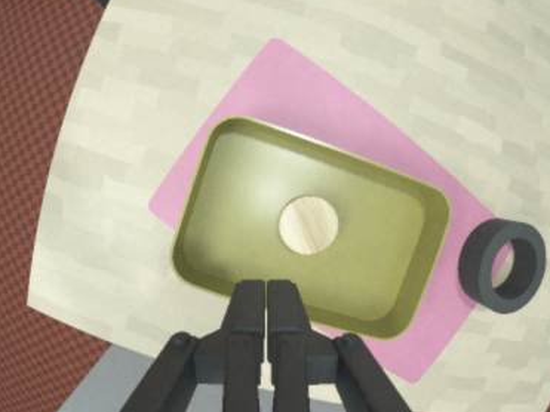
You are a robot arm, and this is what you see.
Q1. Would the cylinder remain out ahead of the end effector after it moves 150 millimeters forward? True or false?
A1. true

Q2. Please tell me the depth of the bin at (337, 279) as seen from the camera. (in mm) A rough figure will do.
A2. about 388 millimeters

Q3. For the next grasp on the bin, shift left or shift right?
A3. right

